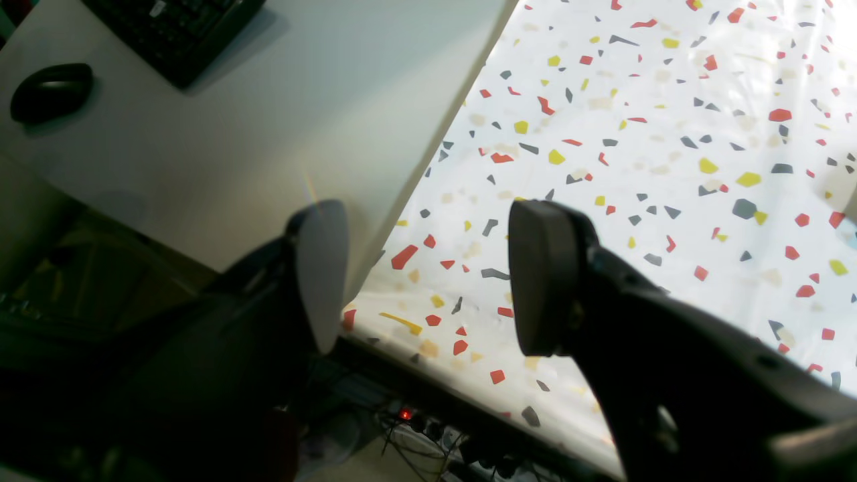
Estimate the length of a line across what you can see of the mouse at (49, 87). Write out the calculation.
Actual span: about 5.3 cm
Opposite edges: (43, 69), (59, 117)
Apparent span = sqrt((59 - 43)^2 + (117 - 69)^2) = 51 px
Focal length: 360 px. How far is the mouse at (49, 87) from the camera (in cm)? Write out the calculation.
Distance from the camera = focal length * actual span / apparent span = 360 * 5.3 / 51 = 37.4 cm
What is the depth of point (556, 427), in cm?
19.9
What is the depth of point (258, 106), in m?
0.345
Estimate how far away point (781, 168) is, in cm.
24.1
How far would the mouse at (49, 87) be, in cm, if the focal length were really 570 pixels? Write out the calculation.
Distance from the camera = focal length * actual span / apparent span = 570 * 5.3 / 51 = 59.2 cm
